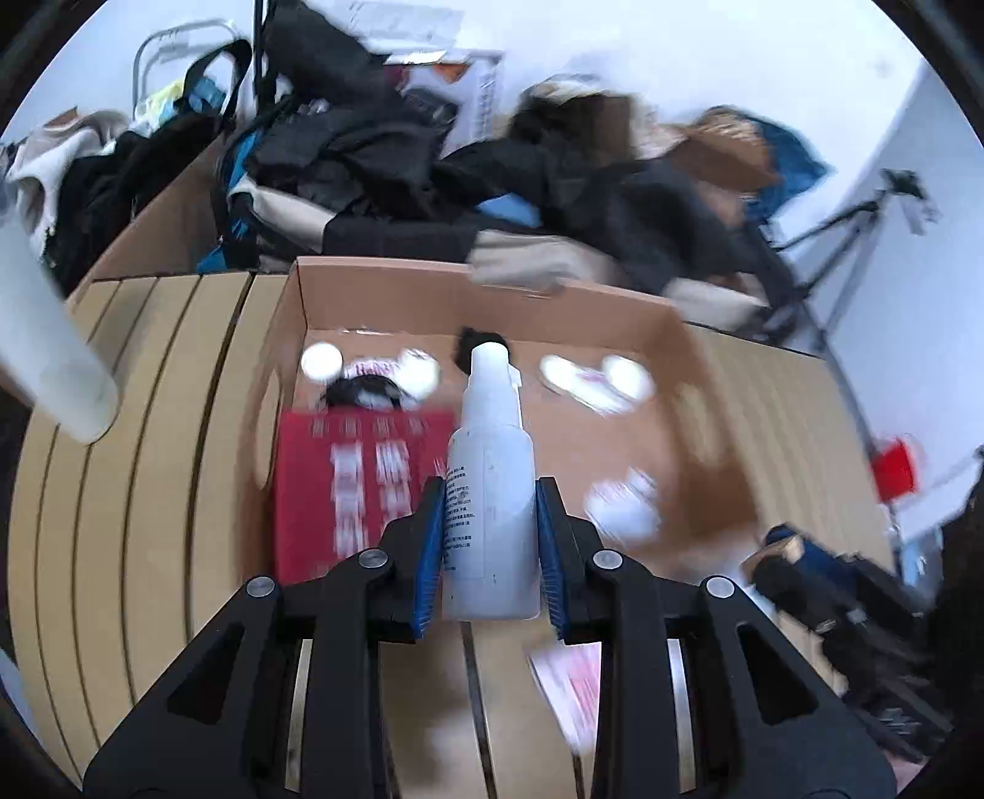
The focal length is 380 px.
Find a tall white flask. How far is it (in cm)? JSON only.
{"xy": [490, 509], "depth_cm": 10.3}
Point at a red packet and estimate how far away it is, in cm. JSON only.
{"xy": [353, 470], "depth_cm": 19.3}
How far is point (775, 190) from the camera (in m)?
0.600
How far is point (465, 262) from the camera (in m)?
0.383
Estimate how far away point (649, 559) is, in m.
0.241
